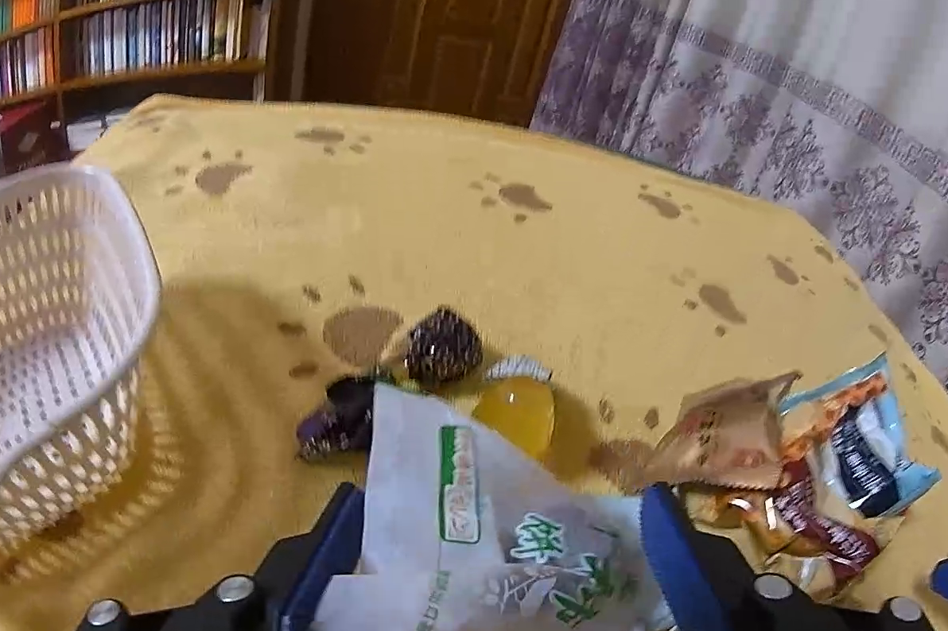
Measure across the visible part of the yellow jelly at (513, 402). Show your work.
Real size ≈ 2.8 cm
Opposite edges: (490, 386), (553, 430)
Size in the image = √((553 − 490)² + (430 − 386)²) = 77 px
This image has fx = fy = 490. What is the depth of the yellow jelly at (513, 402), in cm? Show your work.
Depth = focal length × real size ÷ size in the image = 490 × 2.8 ÷ 77 = 17.8 cm
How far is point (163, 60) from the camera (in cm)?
101.3
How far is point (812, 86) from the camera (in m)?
0.577
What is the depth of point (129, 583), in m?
0.117
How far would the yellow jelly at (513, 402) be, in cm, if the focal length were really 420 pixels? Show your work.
Depth = focal length × real size ÷ size in the image = 420 × 2.8 ÷ 77 = 15.3 cm
